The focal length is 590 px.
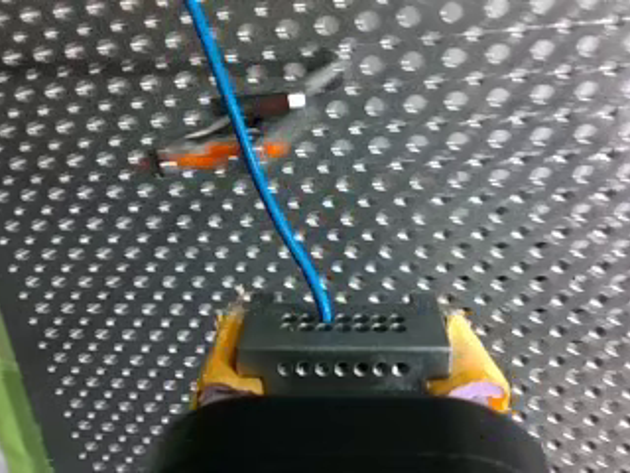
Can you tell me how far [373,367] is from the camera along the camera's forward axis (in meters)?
0.109

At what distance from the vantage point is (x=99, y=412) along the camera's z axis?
0.437 m

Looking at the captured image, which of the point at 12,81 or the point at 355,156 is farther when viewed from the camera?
the point at 12,81

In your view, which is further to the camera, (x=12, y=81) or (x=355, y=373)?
(x=12, y=81)

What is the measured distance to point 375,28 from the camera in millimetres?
287

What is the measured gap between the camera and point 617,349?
326 mm

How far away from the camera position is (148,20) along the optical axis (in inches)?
12.27

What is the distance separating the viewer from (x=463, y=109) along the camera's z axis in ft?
0.958

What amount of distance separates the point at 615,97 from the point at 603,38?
0.028 metres

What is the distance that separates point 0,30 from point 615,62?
31.6 cm

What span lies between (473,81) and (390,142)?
50mm

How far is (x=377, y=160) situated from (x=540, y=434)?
0.198m

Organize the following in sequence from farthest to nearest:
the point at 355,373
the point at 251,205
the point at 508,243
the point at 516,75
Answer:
the point at 251,205
the point at 508,243
the point at 516,75
the point at 355,373

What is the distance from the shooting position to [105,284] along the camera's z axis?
388 mm

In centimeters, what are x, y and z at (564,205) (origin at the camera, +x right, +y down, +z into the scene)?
(12.7, -1.6, 29.9)

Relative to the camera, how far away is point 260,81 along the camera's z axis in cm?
31.1

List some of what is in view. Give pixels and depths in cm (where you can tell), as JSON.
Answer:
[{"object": "black connector block", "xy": [347, 361], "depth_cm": 10.9}, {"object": "small post", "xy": [252, 105], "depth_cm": 18.9}, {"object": "blue cable", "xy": [252, 168]}]

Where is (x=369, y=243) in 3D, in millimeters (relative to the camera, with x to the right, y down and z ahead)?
(31, 4, 333)
